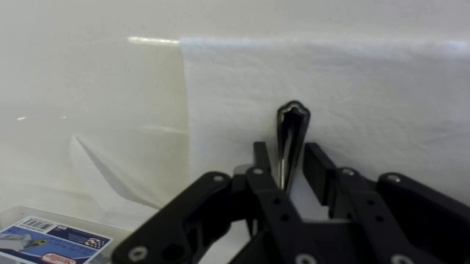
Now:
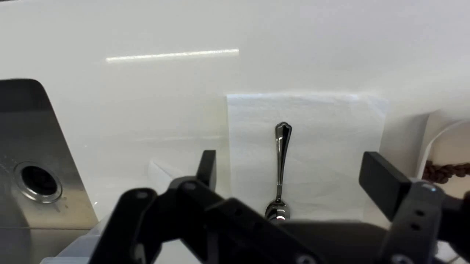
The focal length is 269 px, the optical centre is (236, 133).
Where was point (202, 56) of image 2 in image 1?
out of view
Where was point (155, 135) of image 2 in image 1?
[81, 90]
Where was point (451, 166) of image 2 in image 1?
out of view
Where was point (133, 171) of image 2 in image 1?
[46, 149]
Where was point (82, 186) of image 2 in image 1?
out of view
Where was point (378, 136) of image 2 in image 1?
out of view
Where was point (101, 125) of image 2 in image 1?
out of view
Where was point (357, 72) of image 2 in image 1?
out of view
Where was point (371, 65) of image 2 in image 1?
out of view
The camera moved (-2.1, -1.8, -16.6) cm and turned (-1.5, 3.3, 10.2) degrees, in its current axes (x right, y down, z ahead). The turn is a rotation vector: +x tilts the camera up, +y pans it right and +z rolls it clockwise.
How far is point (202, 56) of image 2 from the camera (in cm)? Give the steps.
Same point in image 1: out of view, so can't triangulate
Estimated depth ≈ 30.2 cm
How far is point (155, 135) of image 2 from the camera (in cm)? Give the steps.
Same point in image 1: (81, 90)
Lens distortion: small
With the camera's turn undone = (81, 90) rotated by (1.5, -3.3, -10.2) degrees = (53, 112)
Shift in x = 53 − 155 = -102 px
Pixels from centre = 53 − 236 = -183 px
Depth = (focal length × move right − pixels from centre × move ahead) / shift = (269 × (-2.1) − (-183) × (-16.6)) / (-102) = (-564.9 − 3037.8) / (-102) = -3602.7 / (-102) = 35.3 cm
